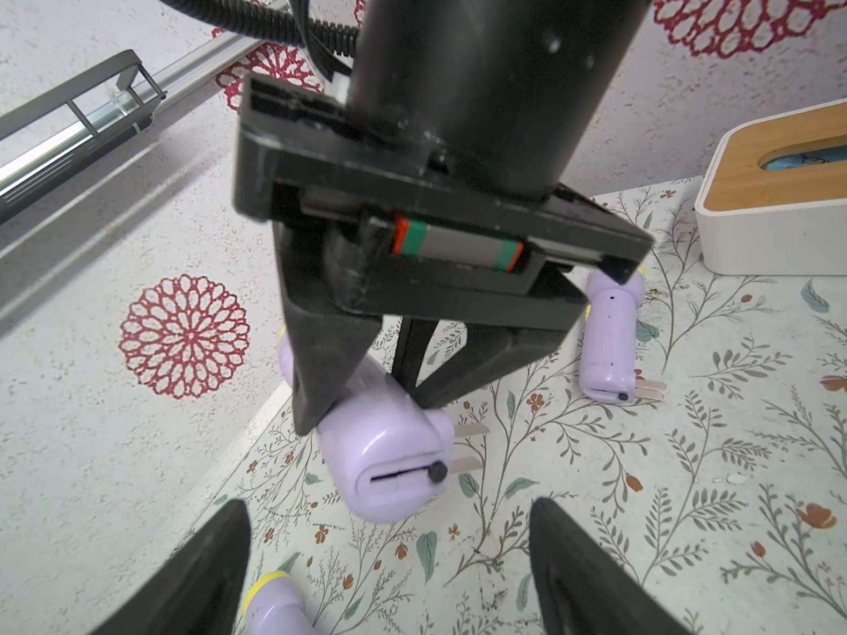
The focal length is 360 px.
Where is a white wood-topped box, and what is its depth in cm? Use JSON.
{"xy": [819, 204], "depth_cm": 23.7}
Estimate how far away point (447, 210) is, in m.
0.068
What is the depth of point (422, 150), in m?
0.071
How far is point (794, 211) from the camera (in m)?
0.248
